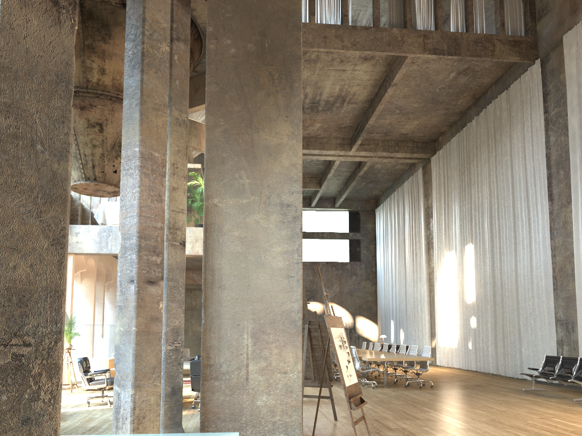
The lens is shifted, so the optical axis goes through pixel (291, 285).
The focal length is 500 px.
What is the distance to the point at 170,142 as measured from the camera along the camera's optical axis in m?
6.63

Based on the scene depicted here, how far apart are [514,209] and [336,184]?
13470 millimetres

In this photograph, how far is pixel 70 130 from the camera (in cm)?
205

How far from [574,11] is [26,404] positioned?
14892 millimetres

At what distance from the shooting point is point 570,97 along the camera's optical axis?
12077 millimetres

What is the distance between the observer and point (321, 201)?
97.5 ft

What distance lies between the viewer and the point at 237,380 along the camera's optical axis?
5.35 m

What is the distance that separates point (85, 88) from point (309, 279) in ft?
74.5

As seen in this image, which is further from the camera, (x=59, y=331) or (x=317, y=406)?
(x=317, y=406)

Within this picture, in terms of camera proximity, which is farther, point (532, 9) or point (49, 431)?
point (532, 9)

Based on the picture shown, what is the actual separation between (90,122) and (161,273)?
399cm

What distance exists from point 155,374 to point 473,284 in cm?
1446

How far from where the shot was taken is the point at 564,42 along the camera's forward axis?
1234 centimetres

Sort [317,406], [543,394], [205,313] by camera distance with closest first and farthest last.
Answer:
1. [205,313]
2. [317,406]
3. [543,394]

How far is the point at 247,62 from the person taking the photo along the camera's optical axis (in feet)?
18.7

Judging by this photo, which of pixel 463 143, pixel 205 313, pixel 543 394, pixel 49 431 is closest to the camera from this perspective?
pixel 49 431

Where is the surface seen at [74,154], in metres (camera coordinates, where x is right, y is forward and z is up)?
(-3.32, 7.68, 2.02)

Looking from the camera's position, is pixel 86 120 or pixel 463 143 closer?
pixel 86 120

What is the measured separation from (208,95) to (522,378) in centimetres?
1217

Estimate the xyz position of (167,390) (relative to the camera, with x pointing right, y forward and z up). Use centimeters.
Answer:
(-157, 636, -134)

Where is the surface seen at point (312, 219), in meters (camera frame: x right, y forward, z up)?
(2.56, 58.40, 7.73)

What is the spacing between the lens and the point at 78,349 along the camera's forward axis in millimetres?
14124

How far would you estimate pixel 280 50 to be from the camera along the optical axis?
5.75 meters
